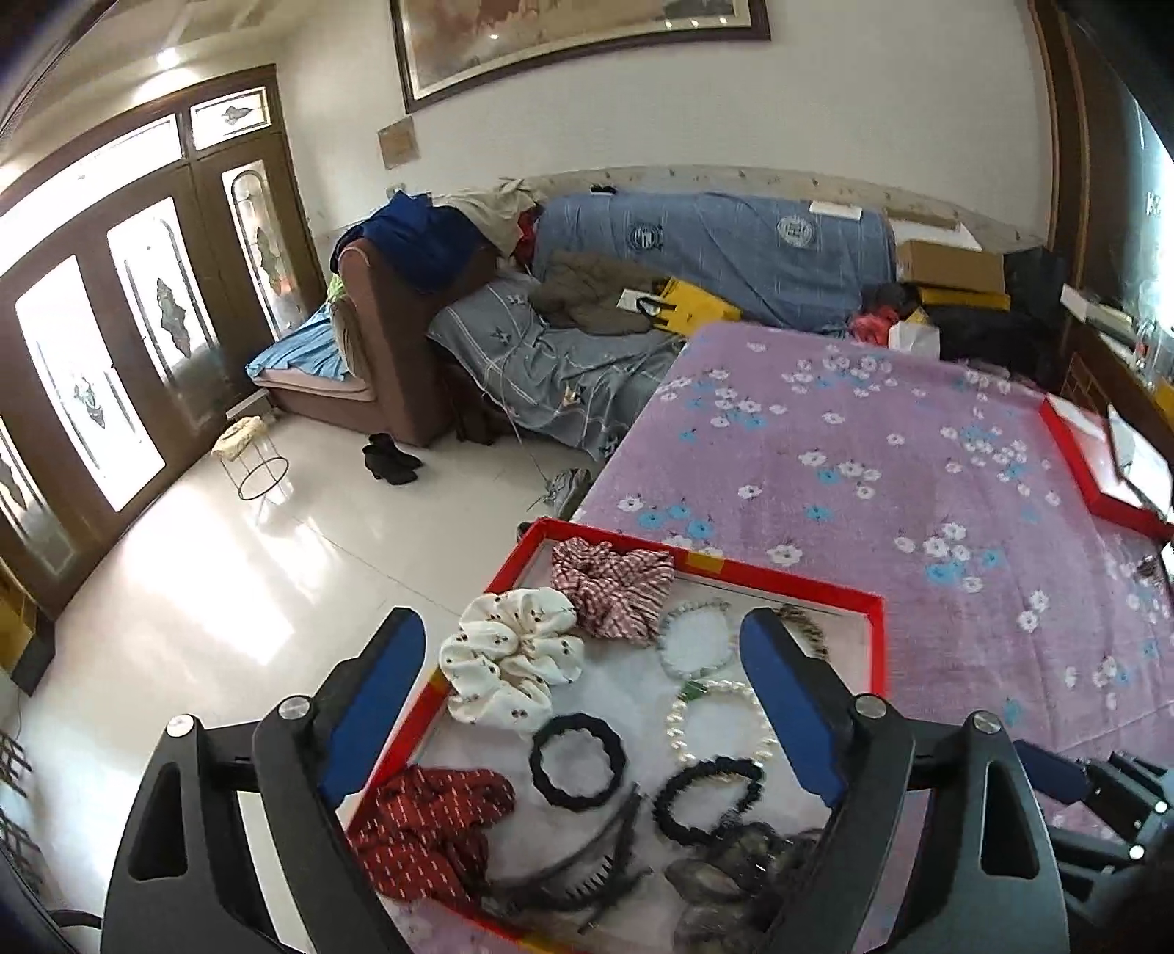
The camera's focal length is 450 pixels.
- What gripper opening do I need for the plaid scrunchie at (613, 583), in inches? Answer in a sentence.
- It measures about 3.0 inches.
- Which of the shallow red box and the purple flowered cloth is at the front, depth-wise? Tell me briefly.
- Closer: the shallow red box
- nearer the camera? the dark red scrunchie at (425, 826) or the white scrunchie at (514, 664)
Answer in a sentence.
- Pretty sure it's the dark red scrunchie.
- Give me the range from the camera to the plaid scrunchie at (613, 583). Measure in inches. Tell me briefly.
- 11.2 inches or so.
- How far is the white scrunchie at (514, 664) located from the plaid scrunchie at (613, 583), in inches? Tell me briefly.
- About 3.2 inches apart.
